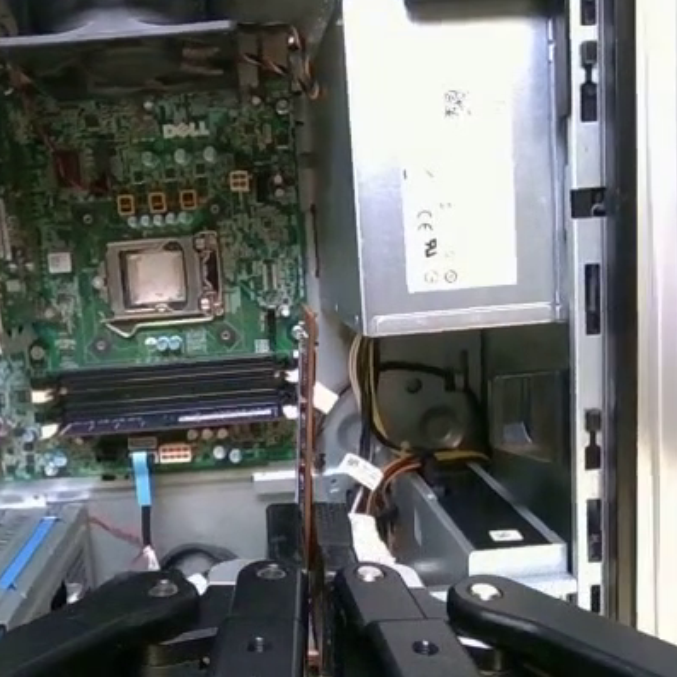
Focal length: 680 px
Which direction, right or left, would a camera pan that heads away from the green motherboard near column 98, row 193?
right
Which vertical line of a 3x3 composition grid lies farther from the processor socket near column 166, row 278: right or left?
right
